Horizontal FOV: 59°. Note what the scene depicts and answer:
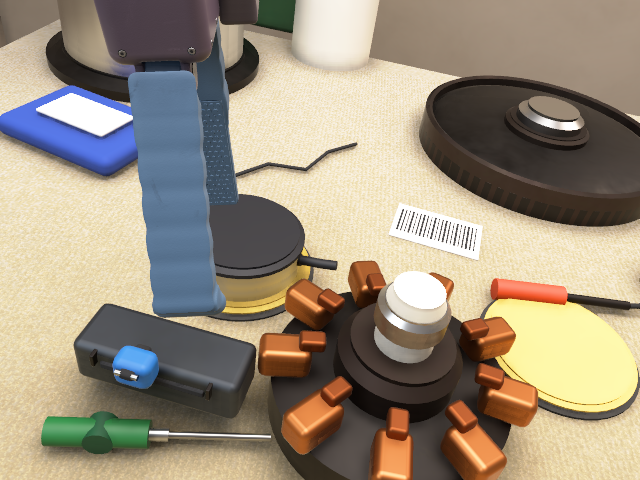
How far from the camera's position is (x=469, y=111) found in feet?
3.460

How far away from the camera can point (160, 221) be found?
0.304m

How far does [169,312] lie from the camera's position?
1.037ft

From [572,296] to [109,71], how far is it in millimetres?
853

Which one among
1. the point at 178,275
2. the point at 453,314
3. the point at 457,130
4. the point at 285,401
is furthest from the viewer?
the point at 457,130

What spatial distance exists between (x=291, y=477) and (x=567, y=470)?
0.272 meters

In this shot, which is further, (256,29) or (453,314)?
(256,29)

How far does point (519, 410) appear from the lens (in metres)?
0.513

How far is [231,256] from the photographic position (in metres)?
0.644

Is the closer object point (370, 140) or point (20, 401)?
point (20, 401)

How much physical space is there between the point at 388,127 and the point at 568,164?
324 mm

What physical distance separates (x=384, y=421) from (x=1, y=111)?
819 mm

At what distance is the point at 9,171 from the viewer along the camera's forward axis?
81.9 cm

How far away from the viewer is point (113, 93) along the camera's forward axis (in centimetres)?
101.2

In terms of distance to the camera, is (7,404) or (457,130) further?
(457,130)

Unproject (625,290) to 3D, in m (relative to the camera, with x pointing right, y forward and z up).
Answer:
(0.423, 0.787, -0.070)

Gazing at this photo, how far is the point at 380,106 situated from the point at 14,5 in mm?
1975

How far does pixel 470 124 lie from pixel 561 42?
1171 millimetres

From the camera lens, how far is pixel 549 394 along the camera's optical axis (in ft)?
2.009

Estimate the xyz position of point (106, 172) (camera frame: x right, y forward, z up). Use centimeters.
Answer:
(-31.0, 82.4, 9.8)

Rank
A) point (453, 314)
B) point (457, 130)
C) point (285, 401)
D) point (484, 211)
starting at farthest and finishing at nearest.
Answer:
point (457, 130)
point (484, 211)
point (453, 314)
point (285, 401)

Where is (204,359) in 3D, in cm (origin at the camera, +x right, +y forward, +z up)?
(-10.5, 51.4, -10.8)

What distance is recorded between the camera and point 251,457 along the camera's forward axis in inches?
20.76
